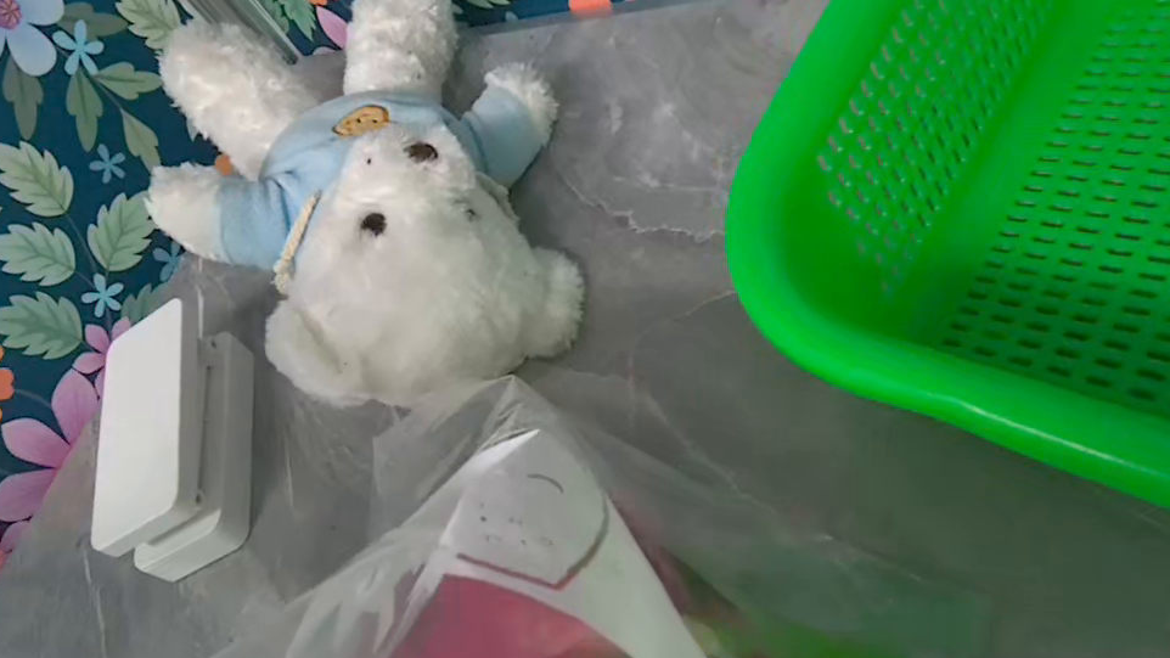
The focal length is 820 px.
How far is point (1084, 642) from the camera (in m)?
0.242
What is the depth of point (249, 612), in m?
0.436
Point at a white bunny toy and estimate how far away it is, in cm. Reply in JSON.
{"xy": [363, 202], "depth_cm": 36.7}
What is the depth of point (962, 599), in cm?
26.4
